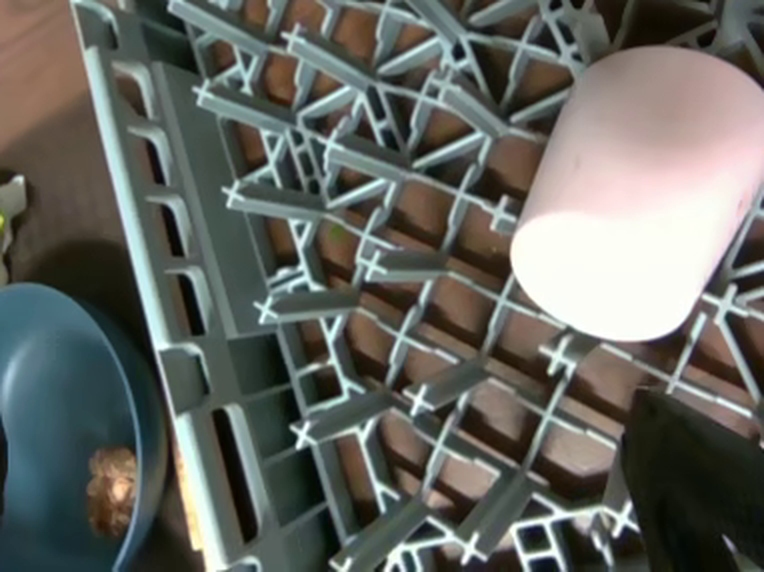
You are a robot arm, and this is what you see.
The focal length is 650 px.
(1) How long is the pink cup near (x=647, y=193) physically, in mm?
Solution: 103 millimetres
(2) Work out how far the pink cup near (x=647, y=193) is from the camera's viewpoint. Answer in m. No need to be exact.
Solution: 0.20 metres
